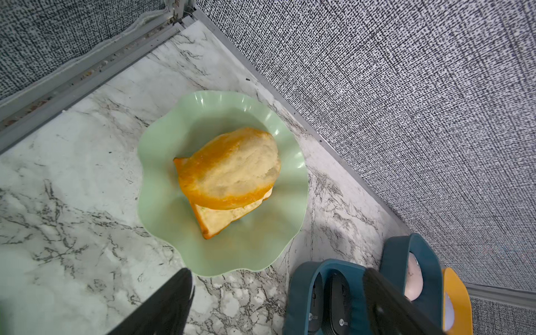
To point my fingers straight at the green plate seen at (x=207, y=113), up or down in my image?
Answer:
up
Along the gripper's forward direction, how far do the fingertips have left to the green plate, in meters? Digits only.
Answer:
0.197
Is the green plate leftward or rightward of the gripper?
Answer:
left
